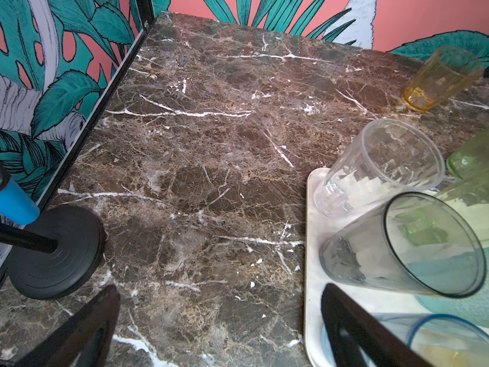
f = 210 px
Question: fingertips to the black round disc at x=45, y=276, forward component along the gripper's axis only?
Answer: 0.116 m

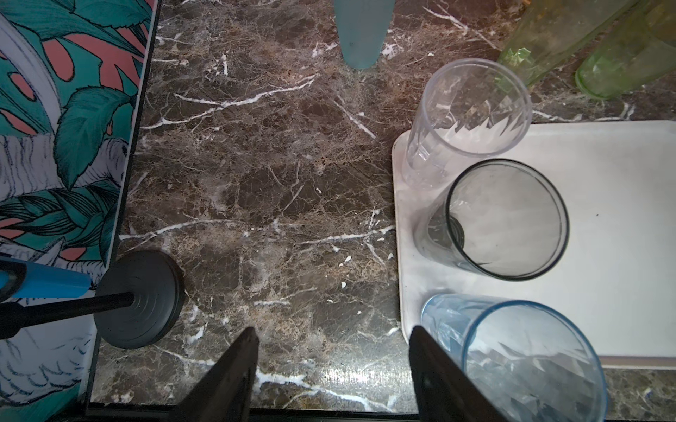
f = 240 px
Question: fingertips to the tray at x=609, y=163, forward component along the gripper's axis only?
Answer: 0.234 m

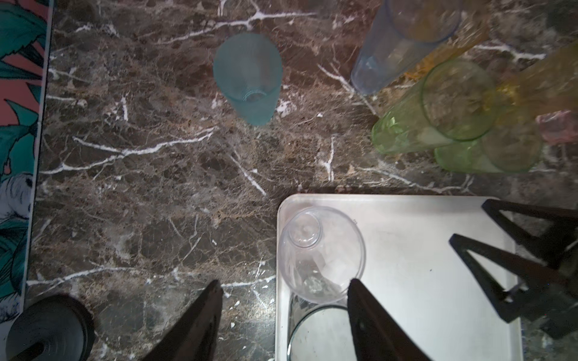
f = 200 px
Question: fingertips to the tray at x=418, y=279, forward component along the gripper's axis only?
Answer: 0.158 m

